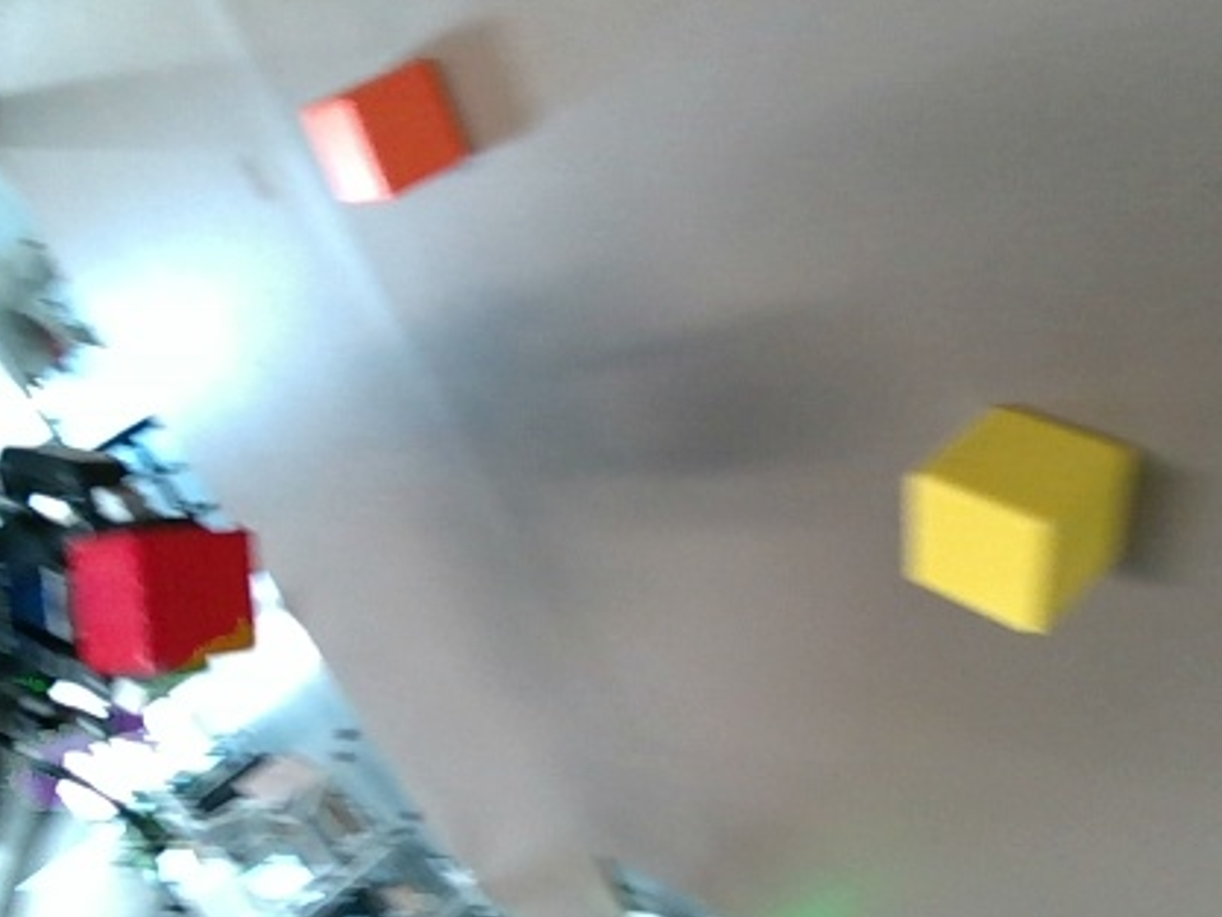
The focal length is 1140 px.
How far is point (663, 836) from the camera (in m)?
0.864
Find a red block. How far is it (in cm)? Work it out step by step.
Pixel: (385, 136)
Edge pixels: (322, 162), (452, 109)
Apparent span = √((452 - 322)² + (162 - 109)²) = 140 px
True span ≈ 6.8 cm
Depth = focal length · true span / apparent span = 1140 · 6.8 / 140 = 55.4 cm
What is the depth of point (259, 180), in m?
0.741
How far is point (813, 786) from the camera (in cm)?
63.6
